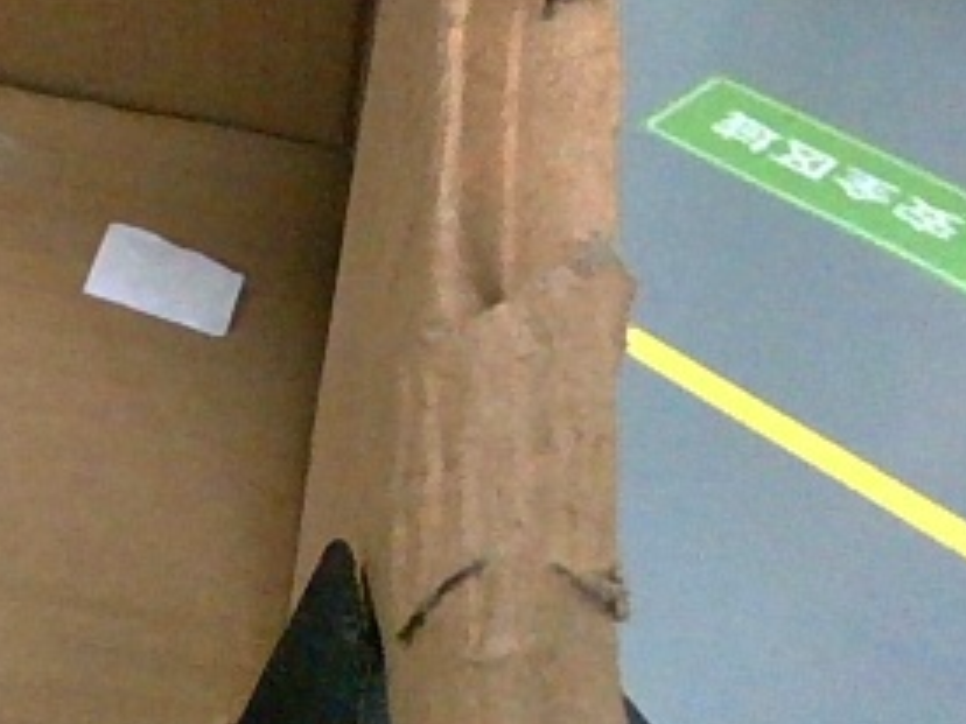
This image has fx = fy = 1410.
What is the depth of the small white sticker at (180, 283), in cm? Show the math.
True size: about 3.0 cm
Edge pixels: (95, 255), (235, 302)
Size in pixels = sqrt((235 - 95)^2 + (302 - 255)^2) = 148 px
Distance from the camera = focal length * true size / size in pixels = 1410 * 3.0 / 148 = 28.6 cm
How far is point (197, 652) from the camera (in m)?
0.25
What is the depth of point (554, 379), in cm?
7.3
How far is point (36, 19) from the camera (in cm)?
28.4
